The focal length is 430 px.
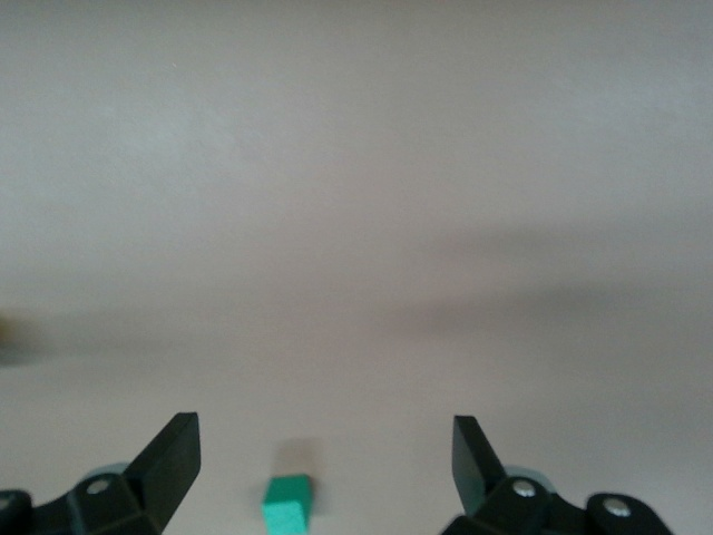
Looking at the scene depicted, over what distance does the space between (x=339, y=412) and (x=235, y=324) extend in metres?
0.17

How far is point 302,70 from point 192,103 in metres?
0.12

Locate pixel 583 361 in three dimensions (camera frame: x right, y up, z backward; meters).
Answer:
(0.267, -0.110, -0.512)

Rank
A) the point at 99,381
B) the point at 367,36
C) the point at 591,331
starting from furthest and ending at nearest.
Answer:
the point at 99,381 > the point at 591,331 > the point at 367,36

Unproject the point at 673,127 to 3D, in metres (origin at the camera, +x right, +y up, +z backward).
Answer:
(0.332, 0.150, -0.451)

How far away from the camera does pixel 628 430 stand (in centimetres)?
53.0

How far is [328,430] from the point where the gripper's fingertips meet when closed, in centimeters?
40.6

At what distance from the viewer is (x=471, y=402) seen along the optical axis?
528 millimetres

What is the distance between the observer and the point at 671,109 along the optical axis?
17.62 inches

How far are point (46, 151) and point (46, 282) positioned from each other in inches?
6.05

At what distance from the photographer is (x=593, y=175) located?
465 millimetres

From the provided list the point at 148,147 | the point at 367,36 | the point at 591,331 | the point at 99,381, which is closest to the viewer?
the point at 367,36

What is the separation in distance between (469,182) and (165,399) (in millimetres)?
452

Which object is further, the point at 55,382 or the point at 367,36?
the point at 55,382

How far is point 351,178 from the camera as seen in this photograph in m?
0.47

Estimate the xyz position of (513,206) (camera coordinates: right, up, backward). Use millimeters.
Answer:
(169, 69, -475)

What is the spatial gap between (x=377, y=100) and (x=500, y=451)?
448 mm

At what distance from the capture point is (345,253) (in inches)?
19.35

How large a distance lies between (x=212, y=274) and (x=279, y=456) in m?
0.25

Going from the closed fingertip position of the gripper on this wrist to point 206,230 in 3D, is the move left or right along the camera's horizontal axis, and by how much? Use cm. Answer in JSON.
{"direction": "left", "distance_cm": 16.3}

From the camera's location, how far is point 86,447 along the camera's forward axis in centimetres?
55.8

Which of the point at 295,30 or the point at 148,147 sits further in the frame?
the point at 148,147

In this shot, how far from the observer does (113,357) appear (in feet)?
1.74

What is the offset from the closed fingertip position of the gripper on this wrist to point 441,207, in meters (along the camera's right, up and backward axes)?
(0.102, 0.128, -0.313)

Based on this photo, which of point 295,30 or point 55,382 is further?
point 55,382

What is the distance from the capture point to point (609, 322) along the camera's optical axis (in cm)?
50.0

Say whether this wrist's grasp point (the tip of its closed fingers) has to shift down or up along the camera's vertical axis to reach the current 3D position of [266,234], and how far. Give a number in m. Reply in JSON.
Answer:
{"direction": "up", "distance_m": 0.099}
